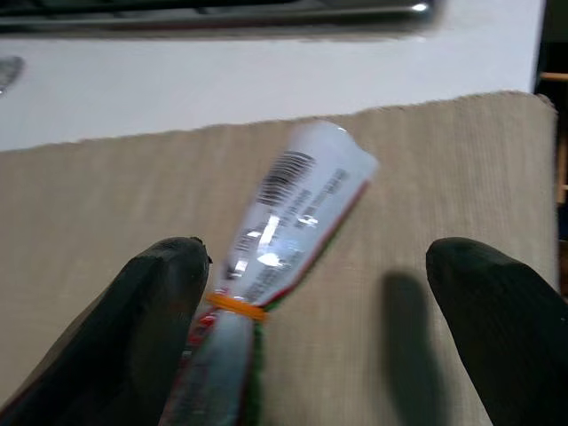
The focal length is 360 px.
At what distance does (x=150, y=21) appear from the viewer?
26.7 centimetres

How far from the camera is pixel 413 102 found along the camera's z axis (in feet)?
0.58

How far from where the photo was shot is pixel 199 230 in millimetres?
171

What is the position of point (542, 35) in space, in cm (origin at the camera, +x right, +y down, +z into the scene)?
(12.7, -8.9, 17.9)

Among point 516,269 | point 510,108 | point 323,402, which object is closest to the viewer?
point 516,269

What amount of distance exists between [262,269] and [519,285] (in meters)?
0.08

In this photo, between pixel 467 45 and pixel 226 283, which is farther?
pixel 467 45

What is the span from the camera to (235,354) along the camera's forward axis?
0.12 m

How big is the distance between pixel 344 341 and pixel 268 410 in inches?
1.38

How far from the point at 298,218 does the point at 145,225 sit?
0.308ft

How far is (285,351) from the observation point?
0.430ft

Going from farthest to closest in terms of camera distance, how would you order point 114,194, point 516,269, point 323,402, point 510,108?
point 114,194 > point 510,108 > point 323,402 > point 516,269

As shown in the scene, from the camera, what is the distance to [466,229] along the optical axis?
139 millimetres

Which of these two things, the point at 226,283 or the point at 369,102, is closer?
the point at 226,283

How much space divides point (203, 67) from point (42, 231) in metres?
0.14

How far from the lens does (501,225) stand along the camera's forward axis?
0.14m

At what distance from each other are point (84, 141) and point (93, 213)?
0.217 feet

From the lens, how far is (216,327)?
12.0 cm

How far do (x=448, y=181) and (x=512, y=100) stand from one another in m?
0.05

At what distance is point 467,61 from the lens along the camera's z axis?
0.596 feet

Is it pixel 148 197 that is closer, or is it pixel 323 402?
pixel 323 402

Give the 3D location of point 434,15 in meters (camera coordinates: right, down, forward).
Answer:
(0.081, -0.109, 0.196)

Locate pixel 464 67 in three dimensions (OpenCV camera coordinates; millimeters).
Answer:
(90, -74, 181)
